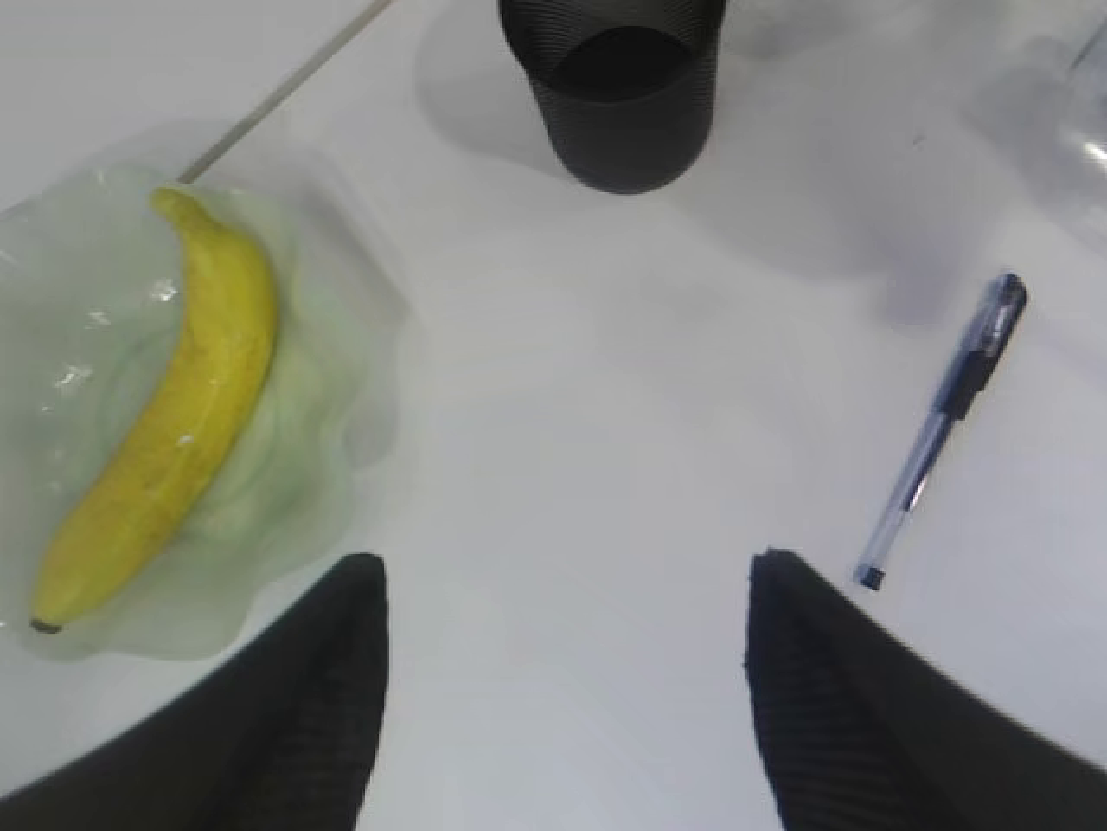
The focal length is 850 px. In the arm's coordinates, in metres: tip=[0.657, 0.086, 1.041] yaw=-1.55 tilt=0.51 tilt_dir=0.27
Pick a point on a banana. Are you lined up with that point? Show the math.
Banana: pixel (182, 437)
Where the gripper would land: (640, 528)
Error right in the image ≈ -0.202 m
Error up in the image ≈ 0.038 m
Image right, in the arm's axes = (cos(yaw), sin(yaw)) = (cos(-1.55), sin(-1.55)) = (0.021, -1.000)
Image up, in the arm's axes = (-sin(yaw), cos(yaw)) = (1.000, 0.021)
Move = error right × image right + error up × image up = -0.202 × (0.021, -1.000) + 0.038 × (1.000, 0.021) = (0.034, 0.203) m
Goal = tip + move = (0.657, 0.086) + (0.034, 0.203) = (0.691, 0.289) m
Length of the move = √(0.034² + 0.203²) = 0.206 m
Lined up (within 0.02 m)? 0.206 ≥ 0.02, so no
